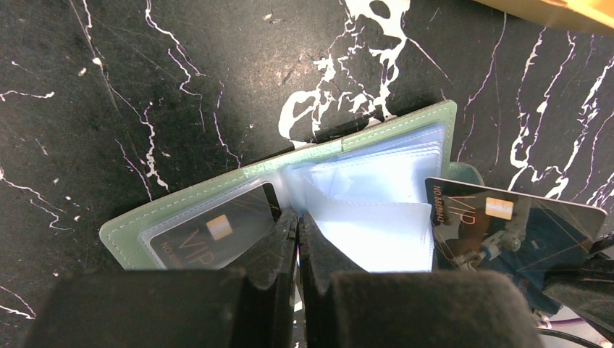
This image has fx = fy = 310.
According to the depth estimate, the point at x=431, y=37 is 0.128 metres from the camera.
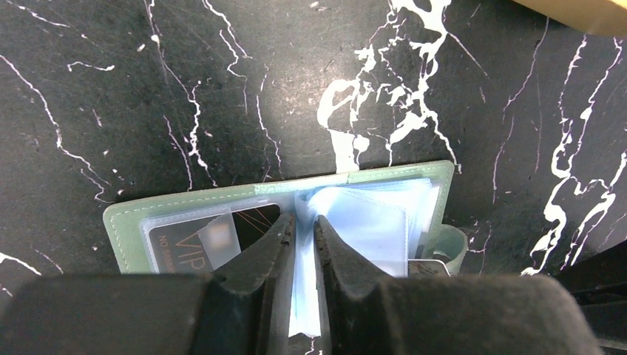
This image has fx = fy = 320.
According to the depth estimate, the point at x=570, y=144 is 0.183 metres from the camera.
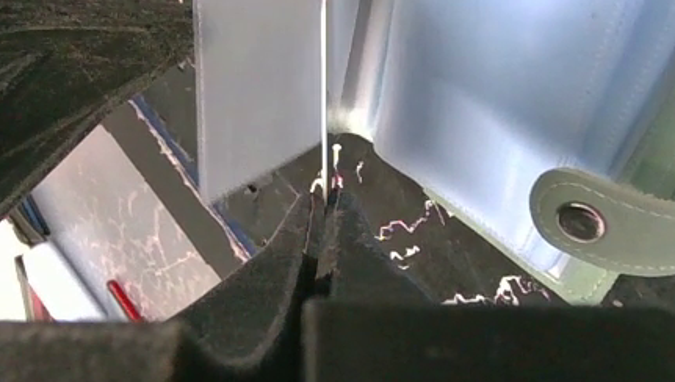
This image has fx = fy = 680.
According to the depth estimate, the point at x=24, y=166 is 0.144 metres from the camera.
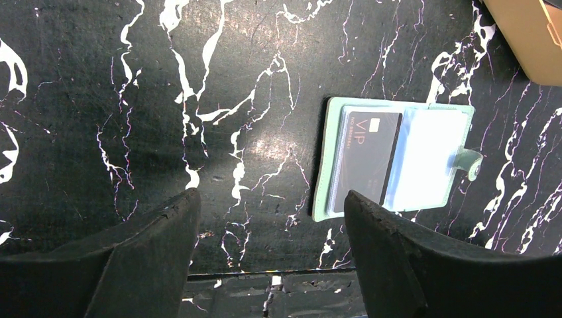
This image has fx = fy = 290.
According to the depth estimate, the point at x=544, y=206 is 0.374 metres from the camera.
